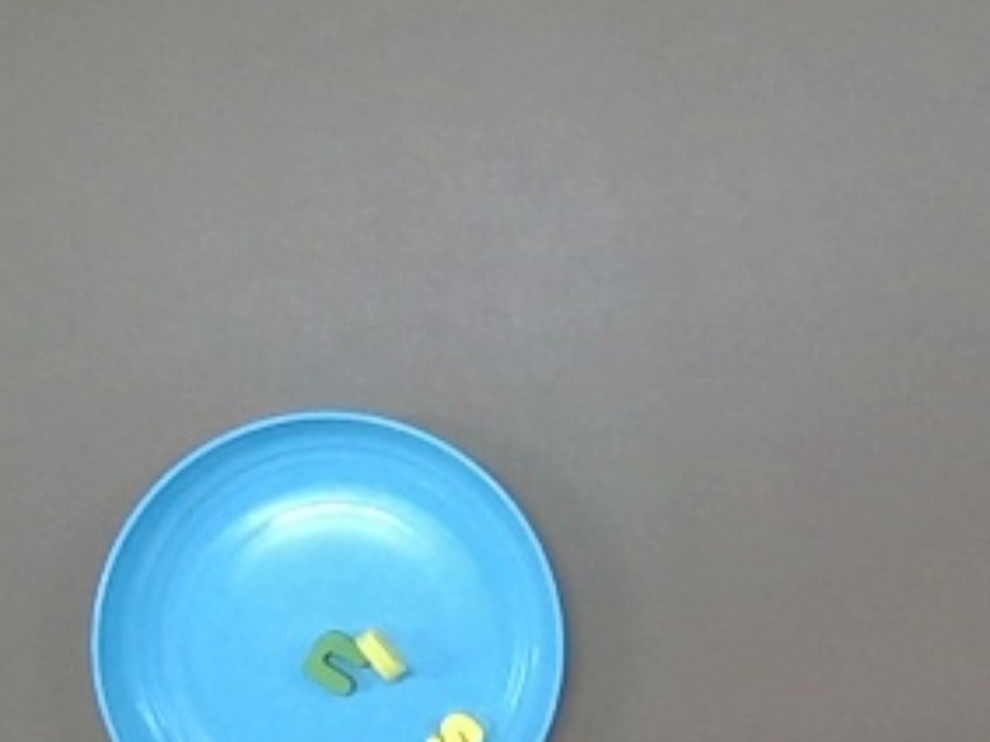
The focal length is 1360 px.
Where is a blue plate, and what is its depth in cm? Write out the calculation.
Pixel: (299, 530)
Edges: (96, 647), (561, 647)
Size in the image = 561 − 96 = 465 px
True size ≈ 19.5 cm
Depth = focal length × true size ÷ size in the image = 1360 × 19.5 ÷ 465 = 57.0 cm
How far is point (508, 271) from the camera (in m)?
0.59
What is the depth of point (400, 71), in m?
0.59
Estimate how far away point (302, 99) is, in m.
0.59
